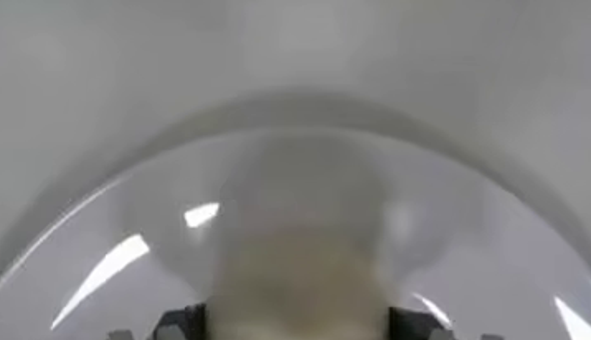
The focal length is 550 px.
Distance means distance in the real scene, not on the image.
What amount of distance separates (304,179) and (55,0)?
155 millimetres

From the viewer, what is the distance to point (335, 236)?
0.252 metres

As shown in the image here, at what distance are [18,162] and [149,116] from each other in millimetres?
66

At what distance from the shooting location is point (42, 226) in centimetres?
25.3

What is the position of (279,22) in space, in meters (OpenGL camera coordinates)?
(-0.008, 0.074, -0.278)

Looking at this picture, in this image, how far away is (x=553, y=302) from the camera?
0.814 feet

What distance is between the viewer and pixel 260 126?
0.268 m

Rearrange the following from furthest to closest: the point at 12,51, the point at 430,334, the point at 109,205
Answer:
the point at 12,51, the point at 109,205, the point at 430,334

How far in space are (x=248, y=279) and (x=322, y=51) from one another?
0.118 meters

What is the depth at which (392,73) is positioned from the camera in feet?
0.911

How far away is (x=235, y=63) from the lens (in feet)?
0.895

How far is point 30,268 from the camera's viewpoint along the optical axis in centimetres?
22.5

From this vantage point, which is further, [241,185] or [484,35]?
[484,35]

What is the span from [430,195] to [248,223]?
8.3cm

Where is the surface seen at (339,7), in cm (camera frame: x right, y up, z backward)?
(2.2, 8.2, -28.1)

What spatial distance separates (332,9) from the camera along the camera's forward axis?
28.1cm

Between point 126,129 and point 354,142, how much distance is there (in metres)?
0.110

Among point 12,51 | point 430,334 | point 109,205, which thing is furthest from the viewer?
point 12,51

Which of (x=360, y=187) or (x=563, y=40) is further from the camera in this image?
(x=563, y=40)

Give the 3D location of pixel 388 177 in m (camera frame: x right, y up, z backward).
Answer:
(0.041, -0.004, -0.248)

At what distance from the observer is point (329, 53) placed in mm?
277

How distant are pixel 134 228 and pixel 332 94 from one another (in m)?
0.115

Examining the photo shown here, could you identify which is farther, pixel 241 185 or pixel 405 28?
pixel 405 28
